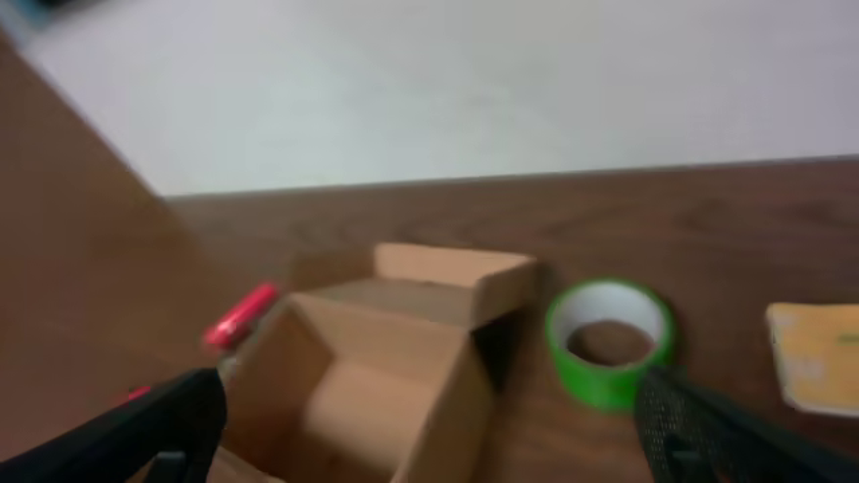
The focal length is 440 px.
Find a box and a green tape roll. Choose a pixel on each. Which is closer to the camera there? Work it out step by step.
Box: pixel (363, 396), depth ≈ 41.9 cm
Green tape roll: pixel (607, 299), depth ≈ 36.4 cm
Compare the depths: 36.4 < 41.9
Closer to the camera: green tape roll
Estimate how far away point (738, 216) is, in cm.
41.4
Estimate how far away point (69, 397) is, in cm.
58.9
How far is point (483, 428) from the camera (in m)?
0.34
